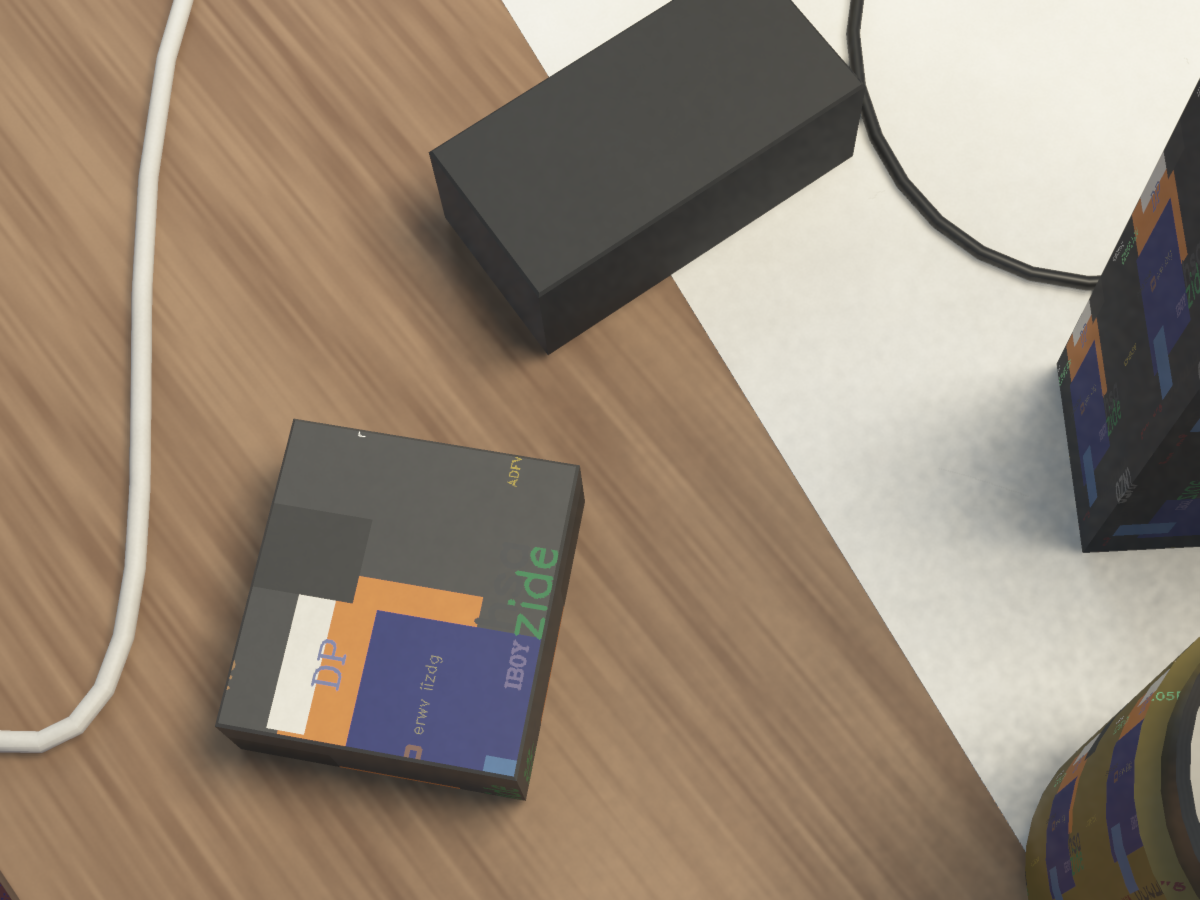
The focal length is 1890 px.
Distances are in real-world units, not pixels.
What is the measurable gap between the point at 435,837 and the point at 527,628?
60 mm

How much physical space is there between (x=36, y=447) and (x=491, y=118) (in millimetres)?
151

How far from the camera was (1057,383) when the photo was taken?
50.2 centimetres

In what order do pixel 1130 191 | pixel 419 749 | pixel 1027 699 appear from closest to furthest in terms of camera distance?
pixel 419 749
pixel 1027 699
pixel 1130 191

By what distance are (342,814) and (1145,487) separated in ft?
0.69

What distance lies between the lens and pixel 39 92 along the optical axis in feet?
1.79

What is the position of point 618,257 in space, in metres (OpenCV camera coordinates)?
(0.005, -0.049, 0.484)

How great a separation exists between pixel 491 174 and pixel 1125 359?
6.51 inches

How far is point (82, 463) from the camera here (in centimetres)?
50.6

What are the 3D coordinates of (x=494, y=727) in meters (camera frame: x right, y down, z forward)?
(-0.025, 0.066, 0.446)

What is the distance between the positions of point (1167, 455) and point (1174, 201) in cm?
6.0

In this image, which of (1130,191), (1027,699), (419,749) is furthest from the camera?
(1130,191)

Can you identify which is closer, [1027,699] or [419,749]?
[419,749]

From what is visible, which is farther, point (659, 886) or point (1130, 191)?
point (1130, 191)

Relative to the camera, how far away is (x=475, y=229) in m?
0.49

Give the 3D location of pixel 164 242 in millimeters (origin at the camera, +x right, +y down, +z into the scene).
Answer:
(-122, -58, 527)

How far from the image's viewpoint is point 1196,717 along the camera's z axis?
0.33 meters

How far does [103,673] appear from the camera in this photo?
1.576 feet

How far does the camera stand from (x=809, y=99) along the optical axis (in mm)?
489

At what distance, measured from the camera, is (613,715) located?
0.48 meters

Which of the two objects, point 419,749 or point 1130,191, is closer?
point 419,749

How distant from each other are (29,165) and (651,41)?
0.18m

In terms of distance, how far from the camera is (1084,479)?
1.570ft
